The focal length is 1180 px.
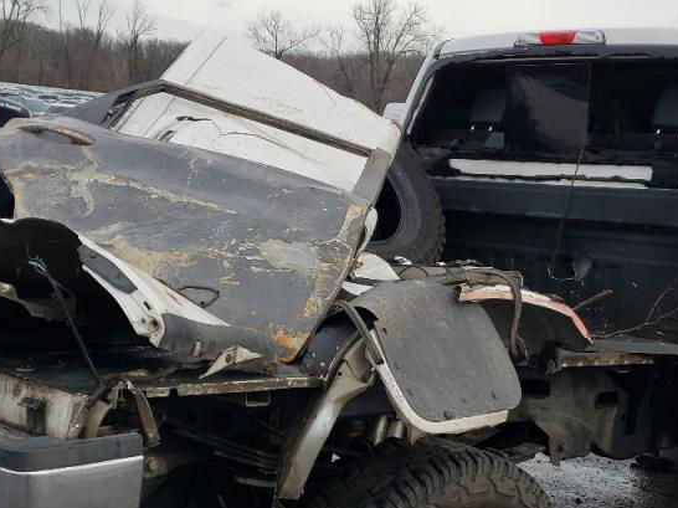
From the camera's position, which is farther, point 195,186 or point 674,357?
point 674,357

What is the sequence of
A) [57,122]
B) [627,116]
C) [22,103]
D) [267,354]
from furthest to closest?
1. [22,103]
2. [627,116]
3. [57,122]
4. [267,354]

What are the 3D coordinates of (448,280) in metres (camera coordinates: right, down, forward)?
(0.30, 0.07, 3.21)

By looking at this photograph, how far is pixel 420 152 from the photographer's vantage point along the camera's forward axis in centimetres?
532

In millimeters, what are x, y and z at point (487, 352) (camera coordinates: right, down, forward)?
(398, 263, 3138)

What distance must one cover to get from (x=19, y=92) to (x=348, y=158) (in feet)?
85.9

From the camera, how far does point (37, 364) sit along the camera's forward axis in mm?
3047

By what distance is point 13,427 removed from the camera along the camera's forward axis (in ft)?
9.41

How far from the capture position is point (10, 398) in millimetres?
2868

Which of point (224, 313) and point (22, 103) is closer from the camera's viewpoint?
point (224, 313)

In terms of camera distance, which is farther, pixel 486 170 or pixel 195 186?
pixel 486 170

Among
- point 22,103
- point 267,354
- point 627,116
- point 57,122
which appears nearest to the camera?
point 267,354

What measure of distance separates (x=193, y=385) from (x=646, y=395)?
2163 mm

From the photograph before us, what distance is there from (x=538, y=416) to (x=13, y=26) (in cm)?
6183

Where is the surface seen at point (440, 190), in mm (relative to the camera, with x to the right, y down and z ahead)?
(421, -260, 4915)

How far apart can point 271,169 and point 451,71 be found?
2.21m

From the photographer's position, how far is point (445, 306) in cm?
311

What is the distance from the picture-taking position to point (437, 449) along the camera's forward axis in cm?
318

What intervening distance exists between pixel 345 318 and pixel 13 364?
85 cm

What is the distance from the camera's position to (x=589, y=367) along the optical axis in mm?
3873

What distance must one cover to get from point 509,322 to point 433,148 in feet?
6.63

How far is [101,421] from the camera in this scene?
105 inches

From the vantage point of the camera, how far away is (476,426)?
302cm
